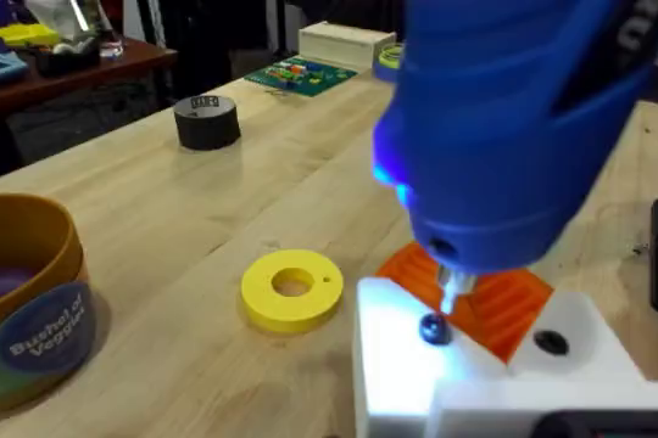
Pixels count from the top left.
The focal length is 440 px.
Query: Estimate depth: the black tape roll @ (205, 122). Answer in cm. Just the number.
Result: 59.4
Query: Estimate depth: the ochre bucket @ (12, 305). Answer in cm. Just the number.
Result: 25.5
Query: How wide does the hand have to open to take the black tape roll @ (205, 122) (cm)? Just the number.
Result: 8.2
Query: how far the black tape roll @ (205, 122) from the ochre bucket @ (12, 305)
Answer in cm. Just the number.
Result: 38.5
